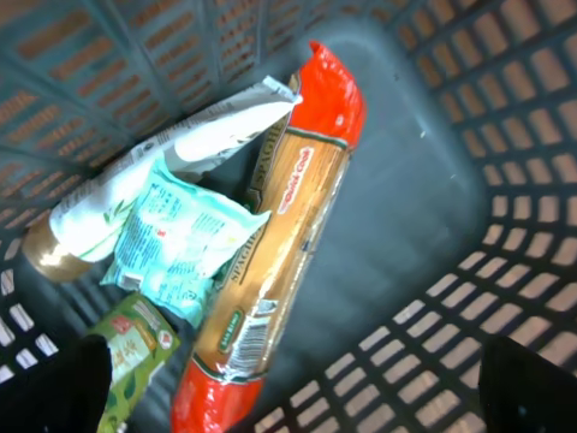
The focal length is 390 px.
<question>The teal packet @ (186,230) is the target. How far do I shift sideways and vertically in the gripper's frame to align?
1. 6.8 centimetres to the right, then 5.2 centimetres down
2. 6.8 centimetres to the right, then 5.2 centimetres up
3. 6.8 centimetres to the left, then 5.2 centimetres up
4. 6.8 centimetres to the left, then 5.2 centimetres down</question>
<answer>4. 6.8 centimetres to the left, then 5.2 centimetres down</answer>
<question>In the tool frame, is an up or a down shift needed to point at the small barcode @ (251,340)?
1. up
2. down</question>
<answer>2. down</answer>
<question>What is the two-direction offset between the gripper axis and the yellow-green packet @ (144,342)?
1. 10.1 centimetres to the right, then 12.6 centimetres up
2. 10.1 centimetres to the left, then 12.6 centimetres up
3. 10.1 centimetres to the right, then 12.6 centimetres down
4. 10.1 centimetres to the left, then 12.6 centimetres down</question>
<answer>4. 10.1 centimetres to the left, then 12.6 centimetres down</answer>
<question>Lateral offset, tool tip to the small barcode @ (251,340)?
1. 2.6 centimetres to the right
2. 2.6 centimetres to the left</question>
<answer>2. 2.6 centimetres to the left</answer>
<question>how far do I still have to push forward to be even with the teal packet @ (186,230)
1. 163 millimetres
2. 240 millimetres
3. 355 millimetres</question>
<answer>1. 163 millimetres</answer>
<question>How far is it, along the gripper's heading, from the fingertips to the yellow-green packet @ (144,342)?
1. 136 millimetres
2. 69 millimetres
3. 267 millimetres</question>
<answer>1. 136 millimetres</answer>
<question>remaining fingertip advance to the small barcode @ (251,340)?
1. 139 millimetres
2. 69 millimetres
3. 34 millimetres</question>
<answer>1. 139 millimetres</answer>
